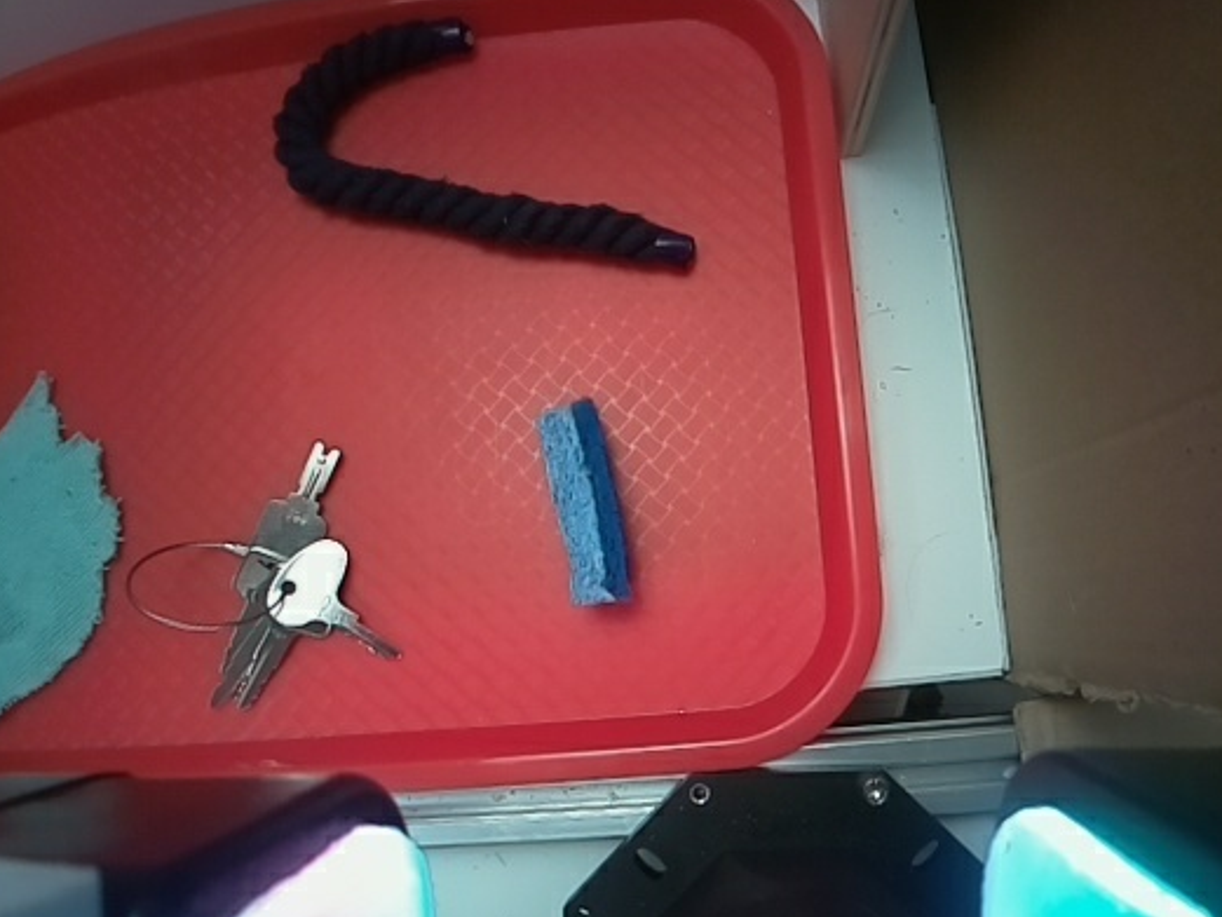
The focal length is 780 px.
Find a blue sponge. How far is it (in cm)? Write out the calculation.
Location: (587, 505)
Endpoints: (565, 403), (608, 603)
Apparent size = sqrt((608 - 565)^2 + (603 - 403)^2) = 205 px
True size: about 7.3 cm
Distance from the camera = focal length * true size / apparent size = 780 * 7.3 / 205 = 27.8 cm
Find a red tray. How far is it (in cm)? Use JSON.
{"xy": [843, 442], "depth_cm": 28.0}
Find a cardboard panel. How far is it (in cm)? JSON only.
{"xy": [1211, 322], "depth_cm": 16.5}
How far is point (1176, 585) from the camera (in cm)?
18.8
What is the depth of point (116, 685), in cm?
29.1
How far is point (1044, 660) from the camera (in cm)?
25.9
